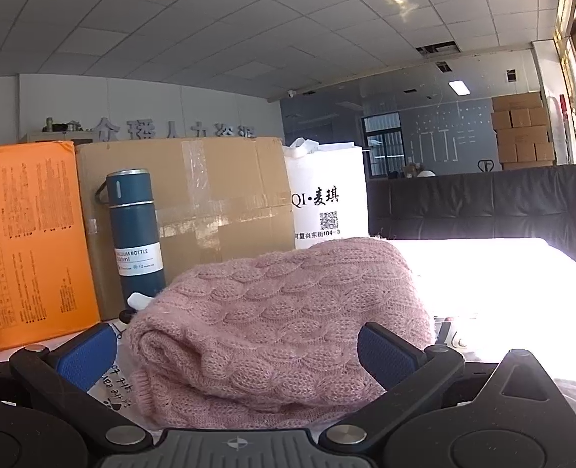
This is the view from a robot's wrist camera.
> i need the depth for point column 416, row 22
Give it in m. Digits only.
3.35
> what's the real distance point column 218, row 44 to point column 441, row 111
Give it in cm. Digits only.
396
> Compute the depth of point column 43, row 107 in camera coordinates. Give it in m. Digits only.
3.20
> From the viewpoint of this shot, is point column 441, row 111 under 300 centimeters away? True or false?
false
